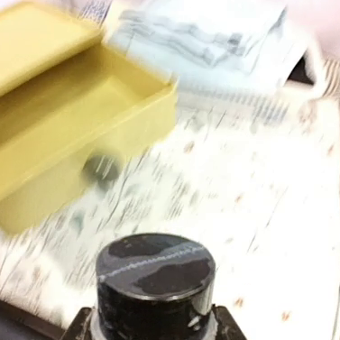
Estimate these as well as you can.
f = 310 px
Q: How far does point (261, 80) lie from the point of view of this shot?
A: approx. 16.1 in
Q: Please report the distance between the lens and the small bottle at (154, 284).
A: approx. 2.4 in
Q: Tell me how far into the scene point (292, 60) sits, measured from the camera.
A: approx. 18.0 in
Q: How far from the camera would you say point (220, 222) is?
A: approx. 16.2 in
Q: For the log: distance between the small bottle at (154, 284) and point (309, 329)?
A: approx. 14.0 in
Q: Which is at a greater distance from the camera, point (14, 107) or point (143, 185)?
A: point (143, 185)
